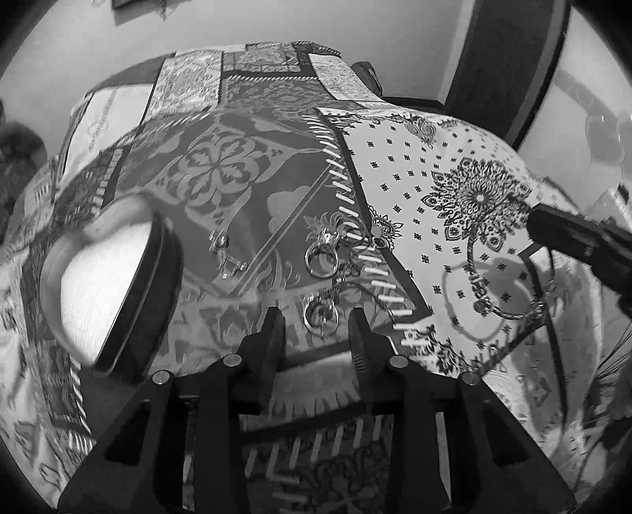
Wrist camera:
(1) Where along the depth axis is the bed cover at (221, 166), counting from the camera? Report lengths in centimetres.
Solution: 15.9
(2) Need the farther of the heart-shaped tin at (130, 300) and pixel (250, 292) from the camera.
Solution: pixel (250, 292)
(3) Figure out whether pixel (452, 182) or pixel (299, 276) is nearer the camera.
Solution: pixel (299, 276)
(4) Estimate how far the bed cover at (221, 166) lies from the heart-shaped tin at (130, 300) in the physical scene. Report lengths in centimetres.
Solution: 11.6
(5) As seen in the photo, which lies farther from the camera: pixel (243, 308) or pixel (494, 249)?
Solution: pixel (494, 249)
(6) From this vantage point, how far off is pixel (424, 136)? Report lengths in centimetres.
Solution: 22.8
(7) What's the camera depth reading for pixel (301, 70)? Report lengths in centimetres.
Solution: 46.8
